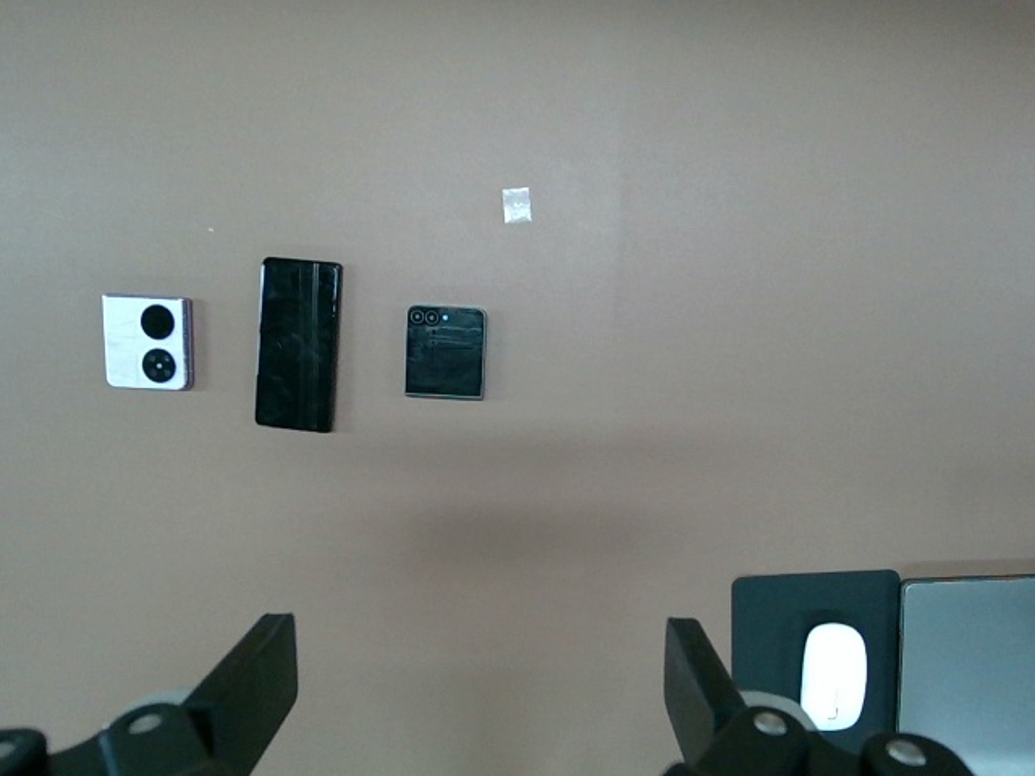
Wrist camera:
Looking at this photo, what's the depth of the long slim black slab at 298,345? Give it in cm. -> 57.3 centimetres
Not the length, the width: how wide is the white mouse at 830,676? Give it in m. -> 0.061 metres
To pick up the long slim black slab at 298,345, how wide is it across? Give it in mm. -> 72 millimetres
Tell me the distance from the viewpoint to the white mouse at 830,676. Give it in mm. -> 598 millimetres
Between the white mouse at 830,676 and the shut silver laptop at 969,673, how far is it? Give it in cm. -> 13.3 centimetres
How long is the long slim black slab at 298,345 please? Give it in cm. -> 15.5 centimetres
